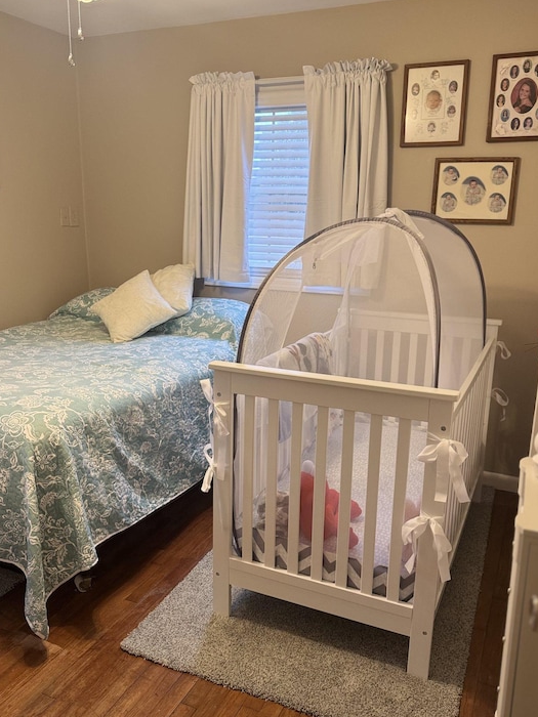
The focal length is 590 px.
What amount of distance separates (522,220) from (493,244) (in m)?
0.17

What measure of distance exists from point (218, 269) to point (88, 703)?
2440 millimetres

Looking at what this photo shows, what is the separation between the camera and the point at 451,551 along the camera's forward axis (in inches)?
81.9

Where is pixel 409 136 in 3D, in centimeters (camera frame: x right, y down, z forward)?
(73, -115, 309)

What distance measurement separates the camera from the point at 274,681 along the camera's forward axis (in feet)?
6.07

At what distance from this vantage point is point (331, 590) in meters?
1.95

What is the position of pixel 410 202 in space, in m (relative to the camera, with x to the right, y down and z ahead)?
(0.76, -0.84, 3.18)

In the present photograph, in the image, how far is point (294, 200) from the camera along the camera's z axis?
3.43 metres

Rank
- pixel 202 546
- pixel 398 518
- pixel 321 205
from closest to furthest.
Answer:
pixel 398 518 → pixel 202 546 → pixel 321 205

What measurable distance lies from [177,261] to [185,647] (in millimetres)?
2479

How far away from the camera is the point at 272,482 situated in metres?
1.97

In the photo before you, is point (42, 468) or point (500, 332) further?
point (500, 332)

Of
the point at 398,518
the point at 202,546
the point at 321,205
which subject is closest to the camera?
the point at 398,518

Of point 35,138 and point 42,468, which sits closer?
point 42,468

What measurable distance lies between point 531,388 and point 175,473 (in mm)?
1847

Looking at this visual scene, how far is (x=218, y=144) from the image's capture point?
3.46 metres

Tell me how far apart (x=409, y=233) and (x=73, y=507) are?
150 cm

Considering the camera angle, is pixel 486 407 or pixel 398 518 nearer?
pixel 398 518

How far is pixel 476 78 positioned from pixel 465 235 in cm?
76

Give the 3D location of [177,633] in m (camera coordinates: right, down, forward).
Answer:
(-0.32, 0.95, 2.06)

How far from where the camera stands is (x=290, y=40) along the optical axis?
10.7 ft

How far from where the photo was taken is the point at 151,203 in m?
3.87

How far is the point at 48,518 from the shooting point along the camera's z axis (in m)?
2.04
